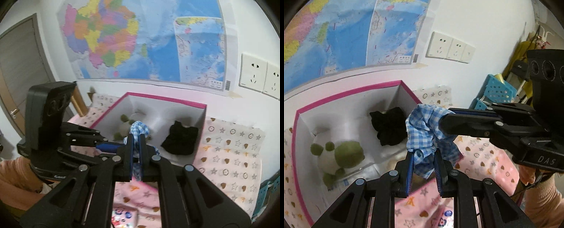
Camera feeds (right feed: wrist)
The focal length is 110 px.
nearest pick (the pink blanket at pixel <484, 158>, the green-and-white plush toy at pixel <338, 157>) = green-and-white plush toy
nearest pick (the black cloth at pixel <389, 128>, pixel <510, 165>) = black cloth at pixel <389, 128>
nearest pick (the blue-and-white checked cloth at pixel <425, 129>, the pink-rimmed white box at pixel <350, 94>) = blue-and-white checked cloth
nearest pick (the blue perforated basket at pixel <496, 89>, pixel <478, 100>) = blue perforated basket at pixel <496, 89>
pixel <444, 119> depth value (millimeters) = 92
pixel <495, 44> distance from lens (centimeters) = 45.5
